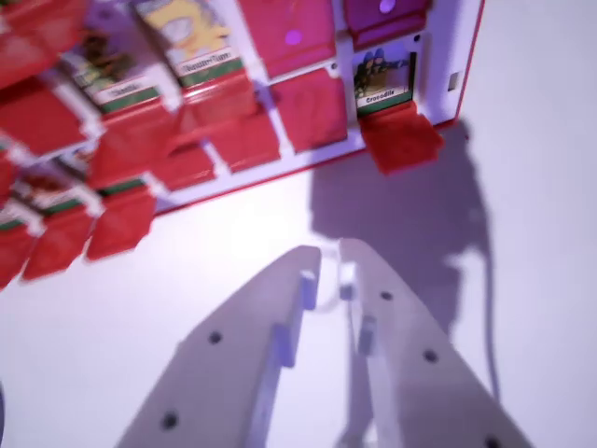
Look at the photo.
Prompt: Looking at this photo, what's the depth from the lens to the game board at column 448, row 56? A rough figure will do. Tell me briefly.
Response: 12 centimetres or so.

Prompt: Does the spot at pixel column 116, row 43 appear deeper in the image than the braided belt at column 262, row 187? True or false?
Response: I don't see any braided belt in this image.

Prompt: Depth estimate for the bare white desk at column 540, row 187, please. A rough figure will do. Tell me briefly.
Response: Roughly 17 centimetres from the viewpoint.

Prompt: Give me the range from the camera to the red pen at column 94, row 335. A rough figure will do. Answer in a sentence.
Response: I don't see any red pen in this image.

